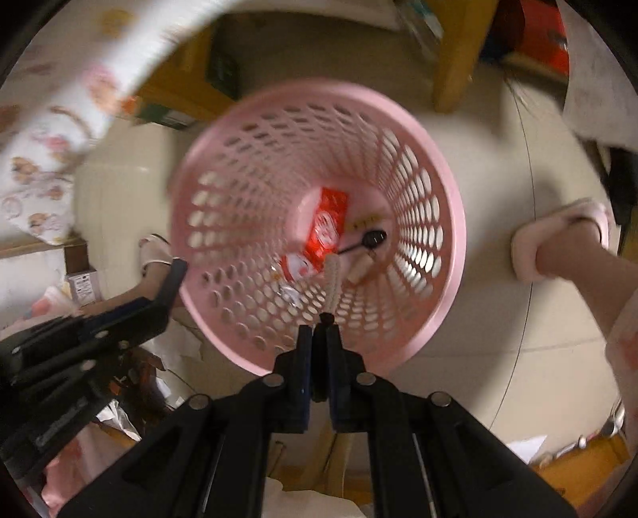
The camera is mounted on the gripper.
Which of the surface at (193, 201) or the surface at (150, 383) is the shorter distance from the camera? the surface at (193, 201)
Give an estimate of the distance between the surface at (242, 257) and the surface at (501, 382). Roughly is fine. 488 mm
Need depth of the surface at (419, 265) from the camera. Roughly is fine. 209 mm
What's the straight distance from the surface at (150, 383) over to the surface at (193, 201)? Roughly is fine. 742 mm
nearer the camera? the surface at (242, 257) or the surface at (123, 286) the surface at (242, 257)
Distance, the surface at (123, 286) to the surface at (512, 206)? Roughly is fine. 973 mm
